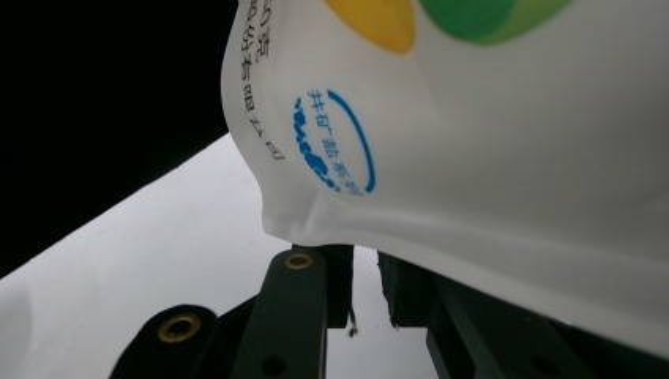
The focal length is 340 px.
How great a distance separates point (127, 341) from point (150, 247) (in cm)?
8.0

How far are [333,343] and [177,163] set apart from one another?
0.281 metres

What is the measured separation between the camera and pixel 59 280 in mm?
267

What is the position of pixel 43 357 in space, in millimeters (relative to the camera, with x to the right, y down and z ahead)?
(-179, 103, 210)

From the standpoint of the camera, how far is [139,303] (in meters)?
0.218

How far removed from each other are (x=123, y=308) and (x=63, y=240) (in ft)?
0.488

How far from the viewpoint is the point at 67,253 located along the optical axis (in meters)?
0.294

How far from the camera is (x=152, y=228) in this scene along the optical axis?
28.0cm

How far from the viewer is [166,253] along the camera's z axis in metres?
0.249

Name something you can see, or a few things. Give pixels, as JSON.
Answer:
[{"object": "pouch", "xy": [513, 135]}]

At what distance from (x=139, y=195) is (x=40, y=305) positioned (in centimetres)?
11.8

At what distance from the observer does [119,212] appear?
12.56 inches

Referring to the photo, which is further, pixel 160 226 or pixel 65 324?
pixel 160 226

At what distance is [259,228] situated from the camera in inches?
9.28

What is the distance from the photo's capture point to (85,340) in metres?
0.209

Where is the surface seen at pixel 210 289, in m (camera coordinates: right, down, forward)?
(-0.074, 0.060, 0.207)

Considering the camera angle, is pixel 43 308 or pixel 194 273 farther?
pixel 43 308

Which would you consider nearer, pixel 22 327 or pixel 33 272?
pixel 22 327
